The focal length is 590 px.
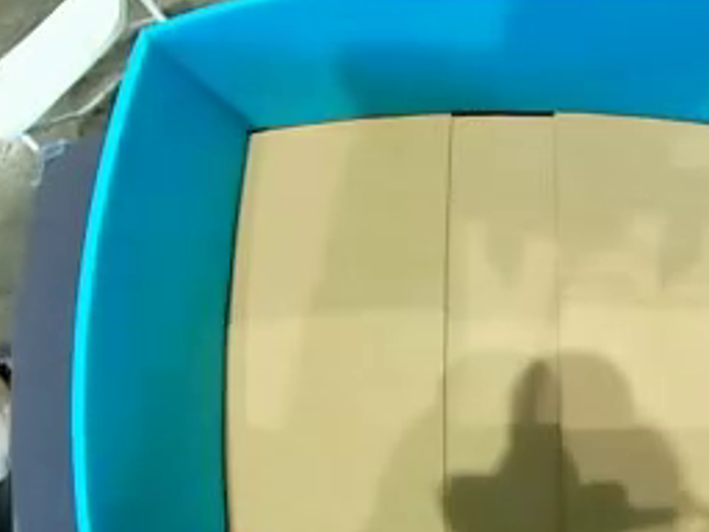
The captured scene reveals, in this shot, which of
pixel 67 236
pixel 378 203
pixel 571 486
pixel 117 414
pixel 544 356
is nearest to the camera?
pixel 117 414

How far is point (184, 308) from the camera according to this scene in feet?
1.111

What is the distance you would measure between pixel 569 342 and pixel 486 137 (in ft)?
0.469

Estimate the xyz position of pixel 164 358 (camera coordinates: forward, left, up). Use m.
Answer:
(0.315, 0.108, -0.045)

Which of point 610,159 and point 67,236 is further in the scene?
point 67,236

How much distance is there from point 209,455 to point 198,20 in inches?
9.91

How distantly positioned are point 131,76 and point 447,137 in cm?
20.0

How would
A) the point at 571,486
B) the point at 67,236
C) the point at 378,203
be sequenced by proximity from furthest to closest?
the point at 67,236 → the point at 378,203 → the point at 571,486

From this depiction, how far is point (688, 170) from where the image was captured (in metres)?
0.325

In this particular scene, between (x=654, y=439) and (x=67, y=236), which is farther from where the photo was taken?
(x=67, y=236)

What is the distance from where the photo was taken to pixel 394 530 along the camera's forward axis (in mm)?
317

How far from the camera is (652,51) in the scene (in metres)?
0.278

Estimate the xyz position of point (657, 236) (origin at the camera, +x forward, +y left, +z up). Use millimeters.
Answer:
(319, -178, 24)

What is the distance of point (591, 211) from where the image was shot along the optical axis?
0.335 metres

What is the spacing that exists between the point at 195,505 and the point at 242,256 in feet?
0.530

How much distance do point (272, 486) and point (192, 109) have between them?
9.32 inches

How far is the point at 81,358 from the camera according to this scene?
9.97 inches

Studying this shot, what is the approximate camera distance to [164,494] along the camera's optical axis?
294 mm

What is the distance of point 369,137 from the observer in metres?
0.391

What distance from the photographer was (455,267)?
1.147 ft

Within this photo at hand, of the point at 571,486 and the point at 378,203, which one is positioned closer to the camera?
the point at 571,486

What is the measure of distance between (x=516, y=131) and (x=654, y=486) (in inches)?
9.32

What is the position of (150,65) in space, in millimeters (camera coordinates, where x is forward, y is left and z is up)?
(306, 120, 117)
